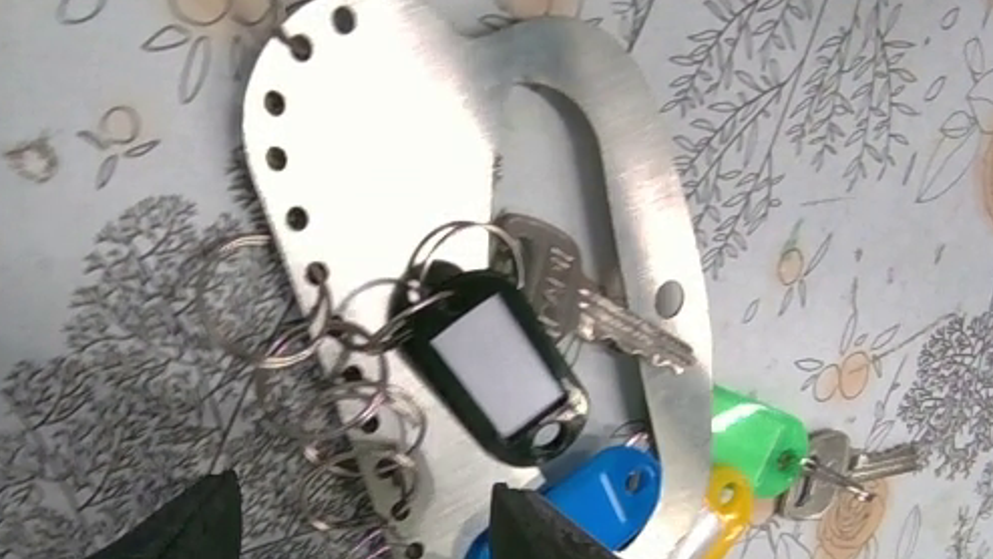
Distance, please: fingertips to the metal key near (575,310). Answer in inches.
roughly 2.4 inches
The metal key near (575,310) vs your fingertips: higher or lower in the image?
higher
